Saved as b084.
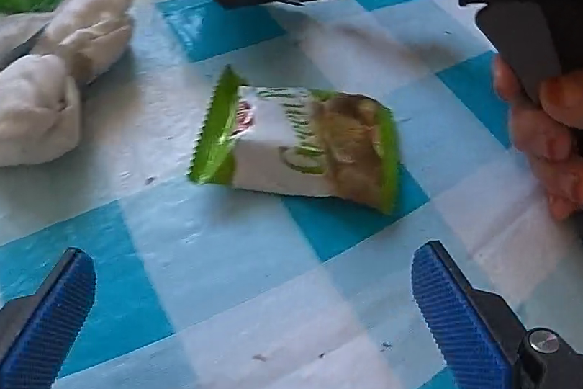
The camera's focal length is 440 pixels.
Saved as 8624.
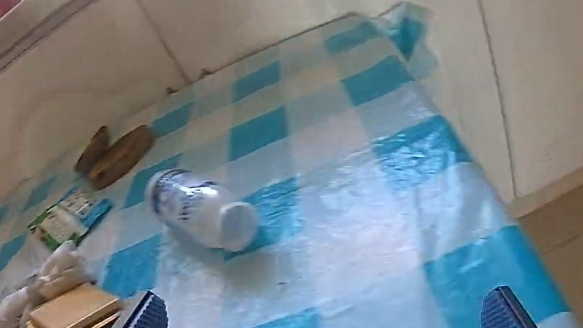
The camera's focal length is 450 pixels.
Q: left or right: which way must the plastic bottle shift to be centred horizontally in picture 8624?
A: Right
